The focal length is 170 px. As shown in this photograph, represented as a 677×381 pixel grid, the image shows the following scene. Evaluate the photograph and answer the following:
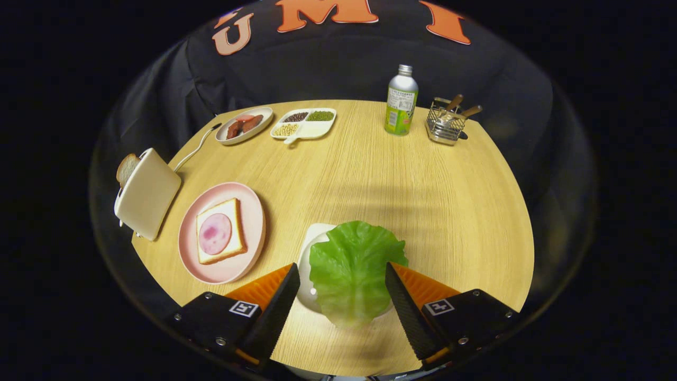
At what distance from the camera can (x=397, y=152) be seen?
0.340 metres

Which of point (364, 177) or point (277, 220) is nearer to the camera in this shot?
point (277, 220)

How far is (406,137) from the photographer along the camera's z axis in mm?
368

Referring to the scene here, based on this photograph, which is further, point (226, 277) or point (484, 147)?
point (484, 147)

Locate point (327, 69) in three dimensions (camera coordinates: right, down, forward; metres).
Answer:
(-0.058, -0.534, 0.459)

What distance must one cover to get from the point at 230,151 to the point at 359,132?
1.161ft

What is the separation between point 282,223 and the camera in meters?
0.264

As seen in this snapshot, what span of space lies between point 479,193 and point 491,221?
0.071m

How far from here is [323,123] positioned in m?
0.398

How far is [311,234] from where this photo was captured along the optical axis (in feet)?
0.807

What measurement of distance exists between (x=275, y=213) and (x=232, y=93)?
3.171 ft

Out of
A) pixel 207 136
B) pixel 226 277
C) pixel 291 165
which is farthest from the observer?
pixel 207 136

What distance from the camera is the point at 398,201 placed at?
0.900 ft

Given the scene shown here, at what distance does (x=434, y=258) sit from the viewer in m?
0.213

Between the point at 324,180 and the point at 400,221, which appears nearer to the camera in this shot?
the point at 400,221

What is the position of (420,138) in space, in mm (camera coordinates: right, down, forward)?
(186, -162, 365)

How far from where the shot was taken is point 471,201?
0.261 m

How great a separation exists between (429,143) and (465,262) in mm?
304

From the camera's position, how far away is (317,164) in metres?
0.334

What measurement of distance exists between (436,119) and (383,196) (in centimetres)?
24.9

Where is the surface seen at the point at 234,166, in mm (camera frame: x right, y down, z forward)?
(-262, -84, 356)

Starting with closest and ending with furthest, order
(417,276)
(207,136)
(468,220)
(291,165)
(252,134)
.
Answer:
(417,276), (468,220), (291,165), (252,134), (207,136)

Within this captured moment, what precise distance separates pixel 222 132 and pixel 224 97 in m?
0.616
